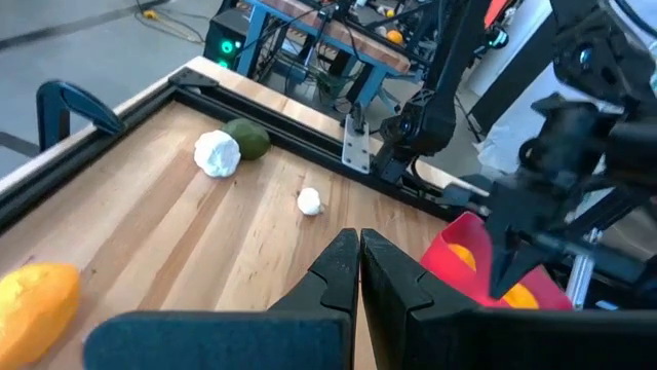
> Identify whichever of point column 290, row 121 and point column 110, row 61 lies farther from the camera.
point column 110, row 61
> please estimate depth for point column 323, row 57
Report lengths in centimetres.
roughly 275.6 cm
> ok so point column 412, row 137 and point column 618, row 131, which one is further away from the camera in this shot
point column 412, row 137
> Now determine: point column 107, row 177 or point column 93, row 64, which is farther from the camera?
point column 93, row 64
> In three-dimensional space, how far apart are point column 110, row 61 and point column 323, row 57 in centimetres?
roughly 152.3 cm
